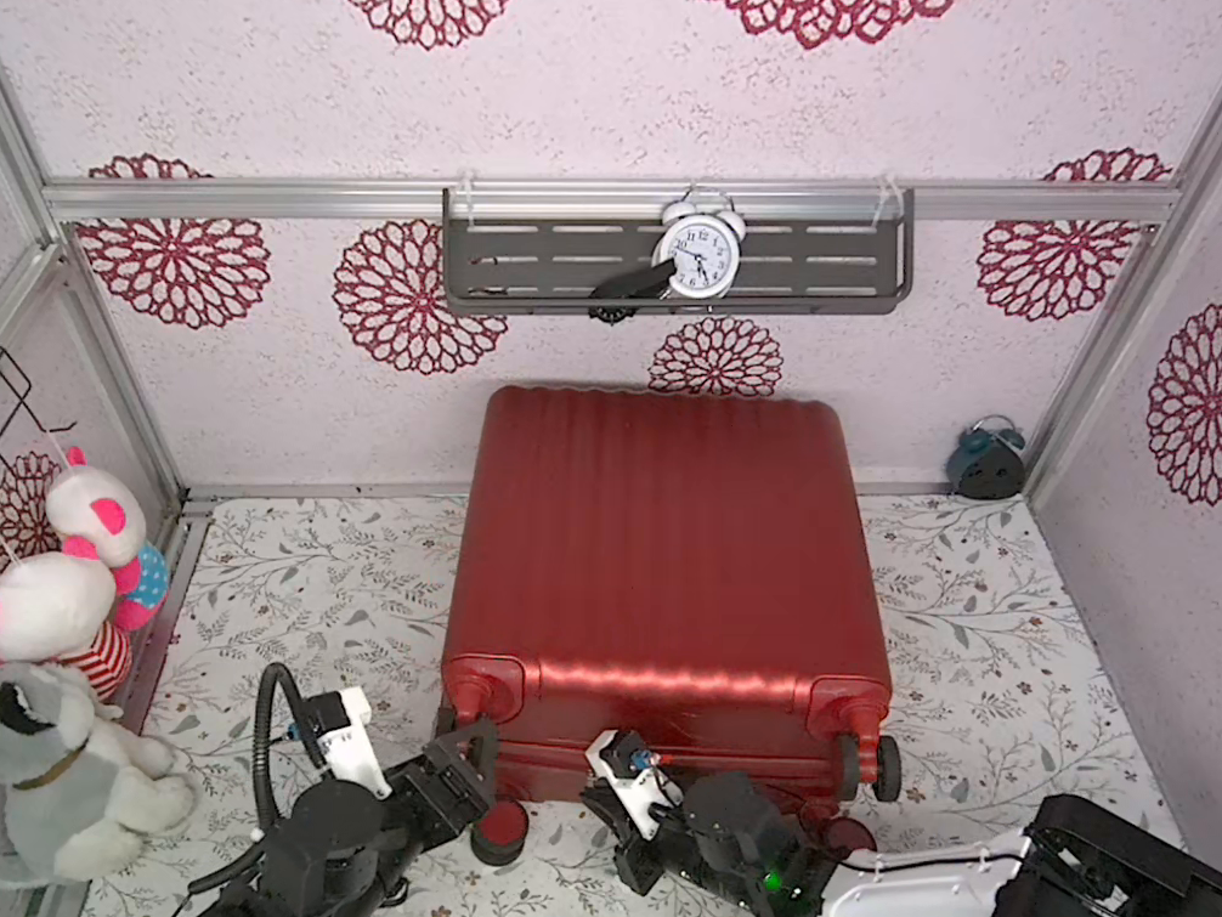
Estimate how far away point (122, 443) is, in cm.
117.3
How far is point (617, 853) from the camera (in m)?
0.761
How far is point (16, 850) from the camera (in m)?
0.870
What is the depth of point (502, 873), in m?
0.904
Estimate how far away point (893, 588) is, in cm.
113.5
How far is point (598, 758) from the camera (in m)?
0.757
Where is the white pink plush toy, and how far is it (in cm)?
(98, 516), 93.7 cm
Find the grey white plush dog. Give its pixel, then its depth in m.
(72, 770), 0.845 m
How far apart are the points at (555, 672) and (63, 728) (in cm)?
45.3
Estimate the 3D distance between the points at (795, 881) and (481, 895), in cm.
33.1
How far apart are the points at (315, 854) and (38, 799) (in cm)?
44.9
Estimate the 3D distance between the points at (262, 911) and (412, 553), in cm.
63.1
